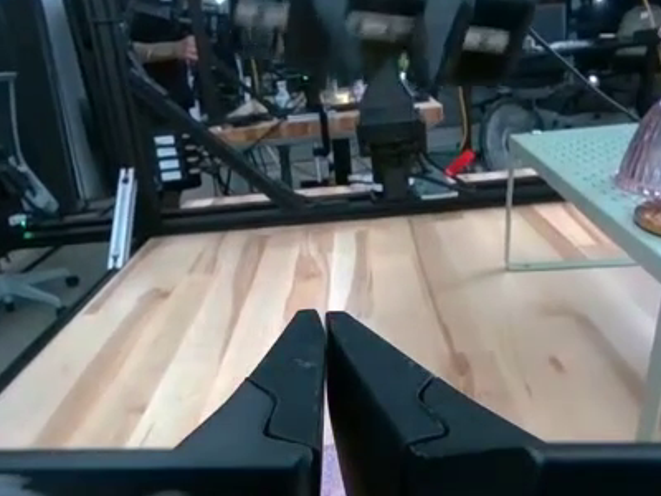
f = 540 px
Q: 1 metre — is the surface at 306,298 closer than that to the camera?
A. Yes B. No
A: A.
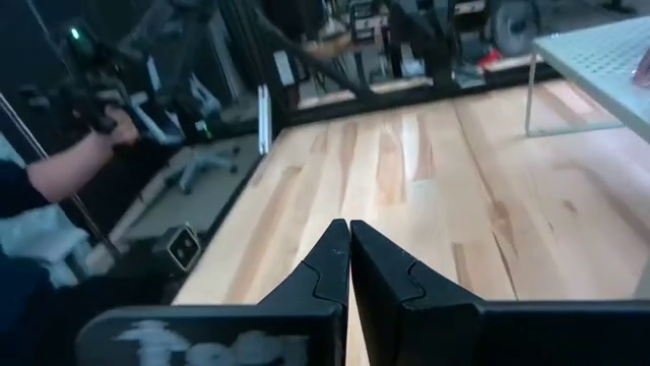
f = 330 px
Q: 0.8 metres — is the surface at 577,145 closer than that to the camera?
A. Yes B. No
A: A.
